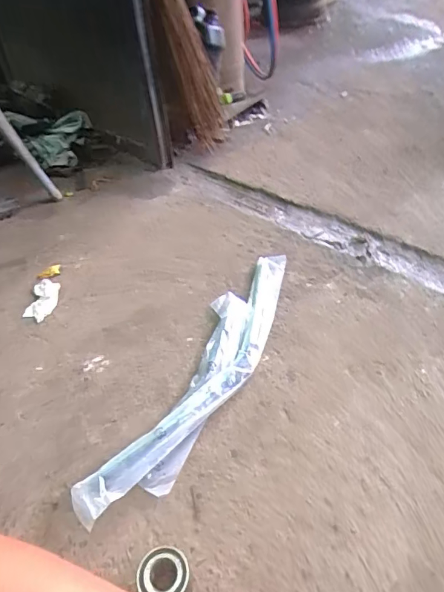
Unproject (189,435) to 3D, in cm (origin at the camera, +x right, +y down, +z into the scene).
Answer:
(-4.6, 19.8, 61.2)

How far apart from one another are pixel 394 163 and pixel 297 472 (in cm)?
90.7

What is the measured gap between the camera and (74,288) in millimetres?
883

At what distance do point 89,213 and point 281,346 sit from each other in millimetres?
619

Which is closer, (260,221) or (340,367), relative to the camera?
(340,367)

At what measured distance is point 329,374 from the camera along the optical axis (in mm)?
693

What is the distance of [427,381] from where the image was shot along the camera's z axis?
0.673 metres

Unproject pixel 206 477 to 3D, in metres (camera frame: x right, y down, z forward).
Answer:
(-0.021, 0.249, 0.591)

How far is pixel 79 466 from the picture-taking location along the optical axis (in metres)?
0.614

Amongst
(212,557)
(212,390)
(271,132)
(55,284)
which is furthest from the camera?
(271,132)

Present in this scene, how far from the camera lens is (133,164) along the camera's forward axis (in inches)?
49.00

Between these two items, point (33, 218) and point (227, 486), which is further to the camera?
point (33, 218)

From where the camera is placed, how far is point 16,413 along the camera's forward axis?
0.675 meters

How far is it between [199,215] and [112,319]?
1.178 ft

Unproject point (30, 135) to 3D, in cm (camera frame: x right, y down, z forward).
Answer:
(-59.0, -49.5, 133.1)

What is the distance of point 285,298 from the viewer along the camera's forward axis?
0.826 metres

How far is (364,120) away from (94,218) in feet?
2.812

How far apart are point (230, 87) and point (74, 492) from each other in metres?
1.491

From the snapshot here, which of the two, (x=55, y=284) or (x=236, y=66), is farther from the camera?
(x=236, y=66)

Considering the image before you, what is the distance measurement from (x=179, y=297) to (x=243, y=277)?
135 mm

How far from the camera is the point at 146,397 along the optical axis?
68.4 centimetres

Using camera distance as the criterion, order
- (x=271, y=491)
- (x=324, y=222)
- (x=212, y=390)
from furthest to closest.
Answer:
1. (x=324, y=222)
2. (x=212, y=390)
3. (x=271, y=491)

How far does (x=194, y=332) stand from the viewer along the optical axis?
787 mm
